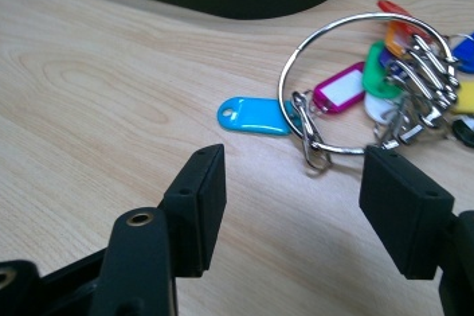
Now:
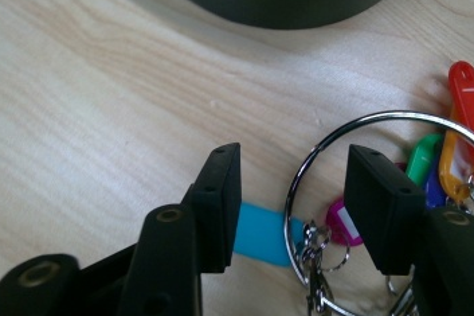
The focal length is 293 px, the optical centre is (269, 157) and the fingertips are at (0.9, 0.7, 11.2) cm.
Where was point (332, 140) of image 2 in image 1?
[309, 42]
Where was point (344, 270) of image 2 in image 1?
[335, 131]
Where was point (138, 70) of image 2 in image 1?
[183, 48]
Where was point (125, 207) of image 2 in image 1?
[164, 116]
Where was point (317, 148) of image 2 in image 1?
[298, 49]
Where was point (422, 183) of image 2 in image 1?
[379, 60]
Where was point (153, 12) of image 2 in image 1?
[193, 23]
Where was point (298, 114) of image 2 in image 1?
[285, 52]
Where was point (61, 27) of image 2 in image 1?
[140, 37]
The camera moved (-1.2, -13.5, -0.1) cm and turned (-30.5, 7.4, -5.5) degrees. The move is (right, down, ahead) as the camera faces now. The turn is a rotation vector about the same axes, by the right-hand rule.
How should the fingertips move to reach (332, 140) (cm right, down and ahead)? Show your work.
Match in image 1: (309, 42)
Lens distortion: small
With the camera's turn undone = (309, 42) rotated by (30.5, -7.4, 5.5) degrees = (306, -206)
Disparity in y = -206 - 140 = -346 px
Pixels from centre = -206 - 157 = -363 px
Depth = (focal length * move down - pixels from centre * move ahead) / disparity = (293 * (-13.5) - (-363) * (-0.1)) / (-346) = (-3955.5 - 36.3) / (-346) = -3991.8 / (-346) = 11.5 cm
Right of the camera = (x - centre x) * depth / focal length = (332 - 269) * 11.5 / 293 = 2.5 cm
Down from the camera = (y - centre y) * depth / focal length = (140 - 157) * 11.5 / 293 = -0.7 cm
Offset = (right, down, depth) - fingertips = (2.5, -0.7, 11.5) - (0.9, 0.7, 11.2) = (1.6, -1.4, 0.3) cm
Between the fingers? maybe
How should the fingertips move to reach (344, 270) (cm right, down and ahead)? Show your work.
Match in image 1: (335, 131)
Lens distortion: small
With the camera's turn undone = (335, 131) rotated by (30.5, -7.4, 5.5) degrees = (316, -43)
Disparity in y = -43 - 270 = -313 px
Pixels from centre = -43 - 157 = -200 px
Depth = (focal length * move down - pixels from centre * move ahead) / disparity = (293 * (-13.5) - (-200) * (-0.1)) / (-313) = (-3955.5 - 20) / (-313) = -3975.5 / (-313) = 12.7 cm
Right of the camera = (x - centre x) * depth / focal length = (344 - 269) * 12.7 / 293 = 3.3 cm
Down from the camera = (y - centre y) * depth / focal length = (270 - 157) * 12.7 / 293 = 4.9 cm
Offset = (right, down, depth) - fingertips = (3.3, 4.9, 12.7) - (0.9, 0.7, 11.2) = (2.4, 4.2, 1.5) cm
Between the fingers? no
